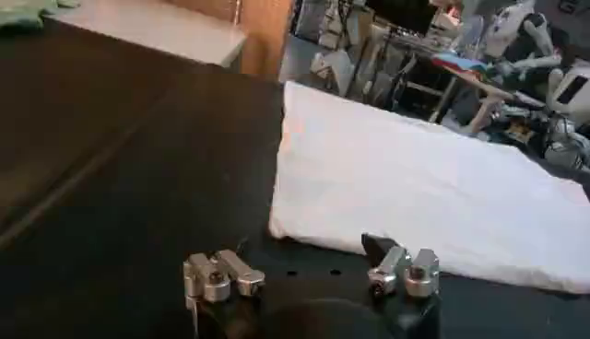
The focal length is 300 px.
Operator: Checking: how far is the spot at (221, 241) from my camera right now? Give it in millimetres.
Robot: 264 mm.
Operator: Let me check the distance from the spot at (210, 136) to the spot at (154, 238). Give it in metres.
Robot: 0.185 m.
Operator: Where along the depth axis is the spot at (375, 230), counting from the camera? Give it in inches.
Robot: 12.6 in.
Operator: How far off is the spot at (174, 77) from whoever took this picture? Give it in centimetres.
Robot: 53.5 cm.
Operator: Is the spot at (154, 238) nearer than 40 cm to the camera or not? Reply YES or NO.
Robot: YES.
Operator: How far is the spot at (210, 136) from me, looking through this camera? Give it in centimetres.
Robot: 40.4 cm.
